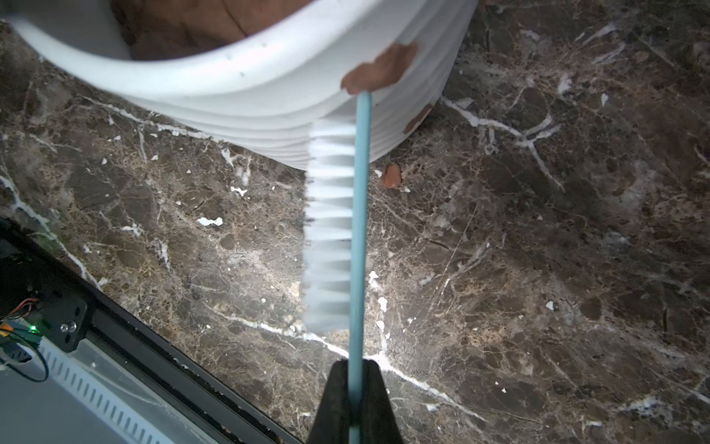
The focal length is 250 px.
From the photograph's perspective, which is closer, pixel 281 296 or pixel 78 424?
pixel 281 296

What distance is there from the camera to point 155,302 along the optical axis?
0.905ft

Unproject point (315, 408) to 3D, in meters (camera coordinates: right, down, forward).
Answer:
(-0.035, 0.167, 0.247)

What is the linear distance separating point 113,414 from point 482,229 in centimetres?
44.6

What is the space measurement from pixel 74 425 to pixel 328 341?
13.48 inches

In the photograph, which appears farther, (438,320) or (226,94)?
(438,320)

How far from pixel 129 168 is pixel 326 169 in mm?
314

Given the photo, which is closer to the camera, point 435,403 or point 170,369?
point 435,403

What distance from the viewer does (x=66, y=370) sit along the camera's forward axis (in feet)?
0.981

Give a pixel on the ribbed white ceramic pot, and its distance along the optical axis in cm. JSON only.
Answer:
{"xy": [249, 96], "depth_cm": 6.6}

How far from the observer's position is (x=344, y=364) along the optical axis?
8.7cm

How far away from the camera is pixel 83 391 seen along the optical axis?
0.972 feet

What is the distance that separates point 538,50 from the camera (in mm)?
203

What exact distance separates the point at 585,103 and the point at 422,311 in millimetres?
206

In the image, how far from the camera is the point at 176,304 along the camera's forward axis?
0.271 meters

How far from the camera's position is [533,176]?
206 mm

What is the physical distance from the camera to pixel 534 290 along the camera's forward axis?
0.686ft

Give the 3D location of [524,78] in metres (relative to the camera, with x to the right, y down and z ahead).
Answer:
(0.143, -0.115, 0.205)
